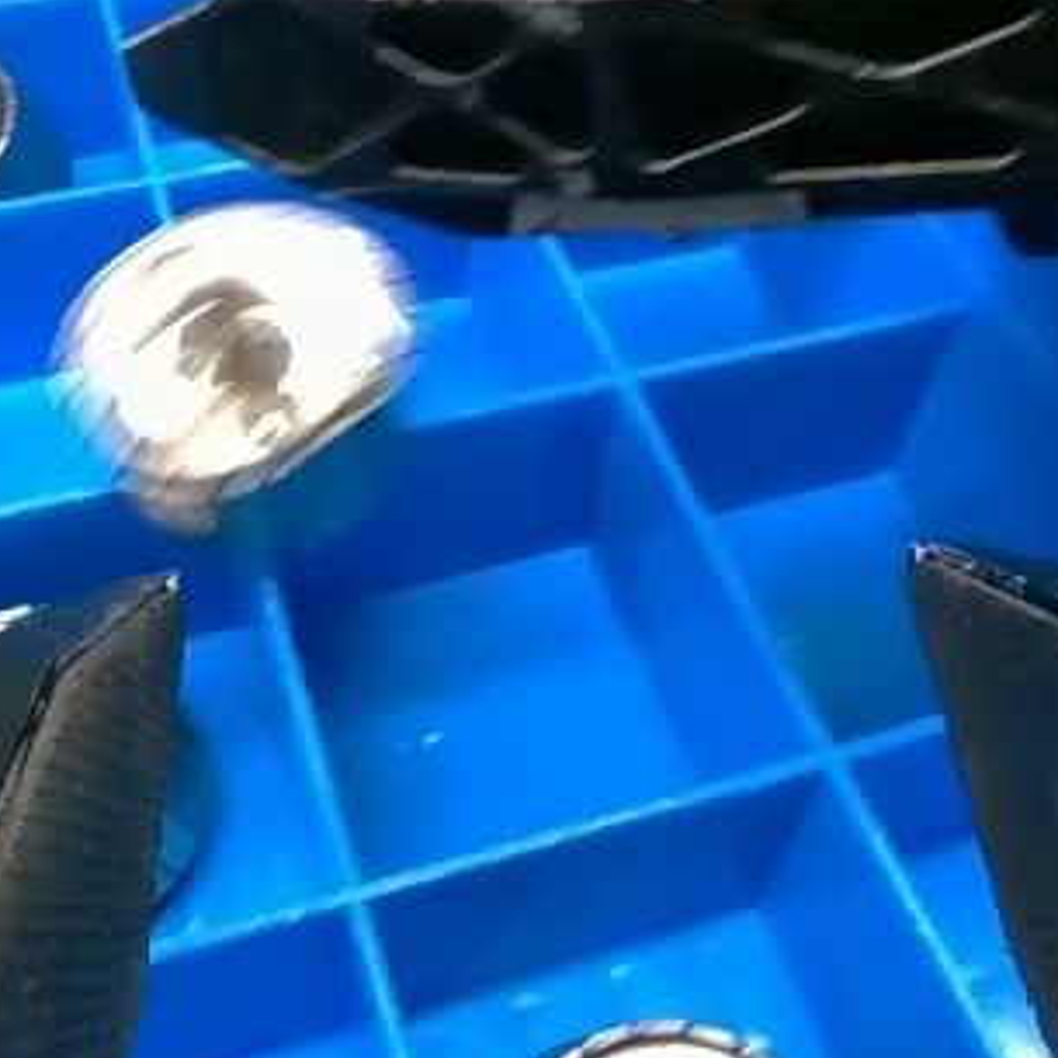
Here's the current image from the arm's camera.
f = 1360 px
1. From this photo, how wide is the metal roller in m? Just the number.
0.043
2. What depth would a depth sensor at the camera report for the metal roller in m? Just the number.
0.161
